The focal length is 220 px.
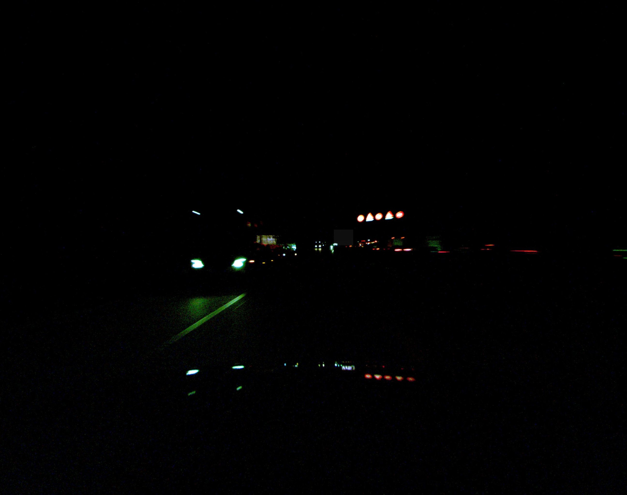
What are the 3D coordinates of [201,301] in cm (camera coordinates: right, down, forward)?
(-370, 168, 716)

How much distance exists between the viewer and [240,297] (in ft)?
24.5

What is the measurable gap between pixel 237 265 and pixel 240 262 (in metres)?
0.16

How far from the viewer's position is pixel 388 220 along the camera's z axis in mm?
43128

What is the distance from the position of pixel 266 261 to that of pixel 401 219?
36.6m

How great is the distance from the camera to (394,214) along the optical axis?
1677 inches

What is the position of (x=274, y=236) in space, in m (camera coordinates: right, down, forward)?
(-2.79, -0.95, 15.25)

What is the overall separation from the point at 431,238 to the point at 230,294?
28.4m

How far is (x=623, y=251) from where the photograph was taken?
5582 millimetres

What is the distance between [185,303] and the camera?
7.02 metres

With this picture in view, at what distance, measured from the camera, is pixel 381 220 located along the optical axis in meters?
43.5

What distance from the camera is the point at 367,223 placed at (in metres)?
43.6

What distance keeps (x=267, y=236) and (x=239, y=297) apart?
610 centimetres

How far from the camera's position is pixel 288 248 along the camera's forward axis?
2163 centimetres

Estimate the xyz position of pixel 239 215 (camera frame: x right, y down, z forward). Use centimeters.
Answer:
(-331, -150, 967)

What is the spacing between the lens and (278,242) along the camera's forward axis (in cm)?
1666
